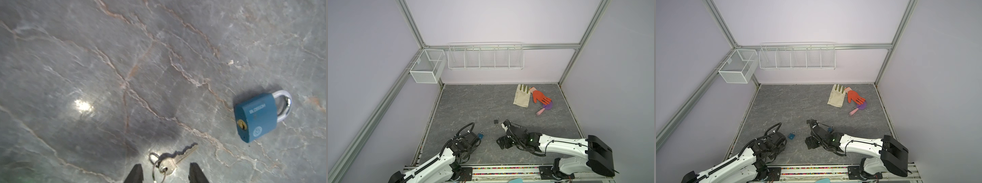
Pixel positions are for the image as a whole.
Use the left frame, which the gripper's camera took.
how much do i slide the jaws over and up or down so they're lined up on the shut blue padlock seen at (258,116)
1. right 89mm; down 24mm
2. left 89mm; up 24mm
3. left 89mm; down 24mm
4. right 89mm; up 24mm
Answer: 4
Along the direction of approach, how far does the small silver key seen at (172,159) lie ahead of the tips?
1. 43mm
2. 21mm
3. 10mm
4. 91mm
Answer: 2
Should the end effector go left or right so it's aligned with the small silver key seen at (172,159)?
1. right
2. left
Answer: 1
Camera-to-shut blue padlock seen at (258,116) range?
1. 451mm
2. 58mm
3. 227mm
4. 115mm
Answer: 4
